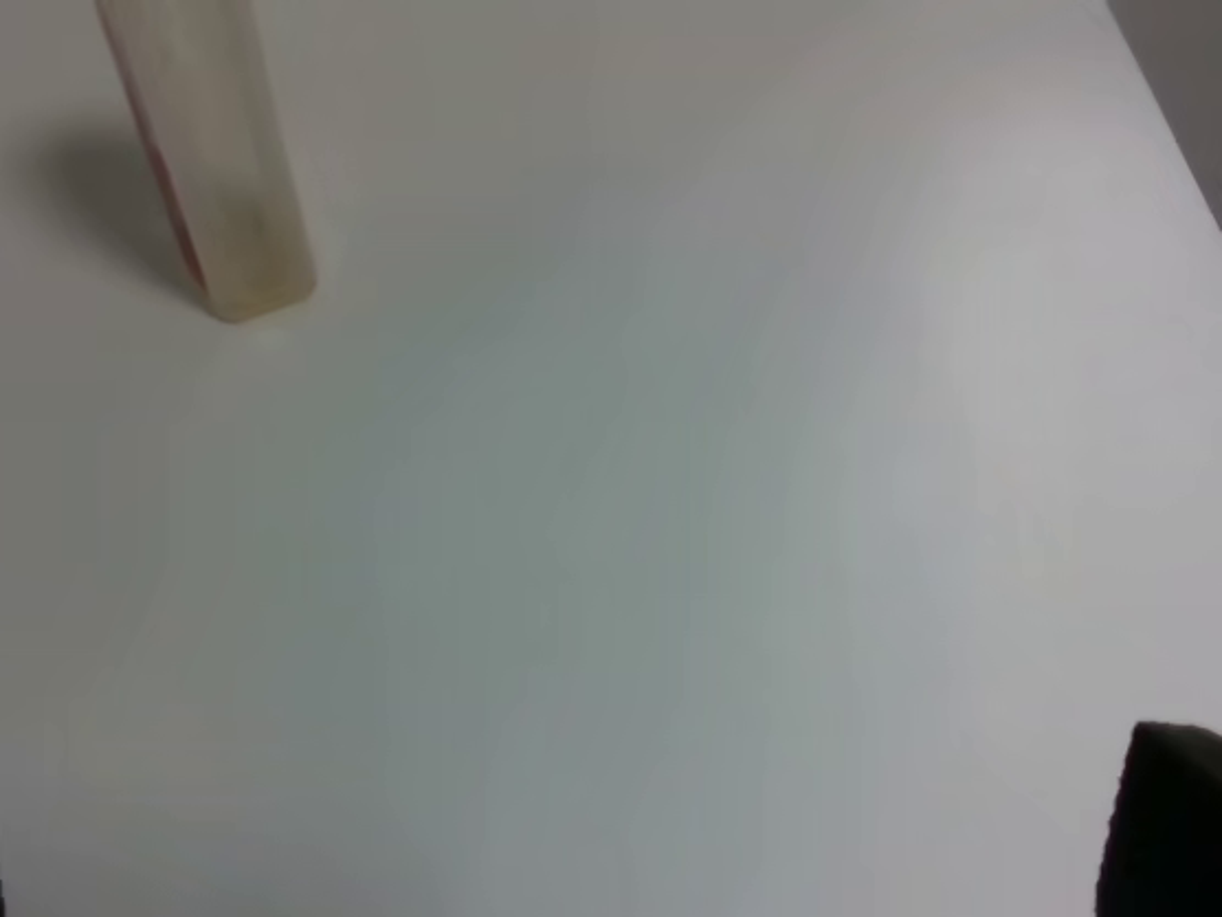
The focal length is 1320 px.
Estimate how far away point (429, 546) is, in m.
0.459
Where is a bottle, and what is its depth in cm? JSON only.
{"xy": [190, 56], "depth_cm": 40.8}
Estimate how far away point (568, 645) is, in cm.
43.4
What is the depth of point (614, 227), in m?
0.558
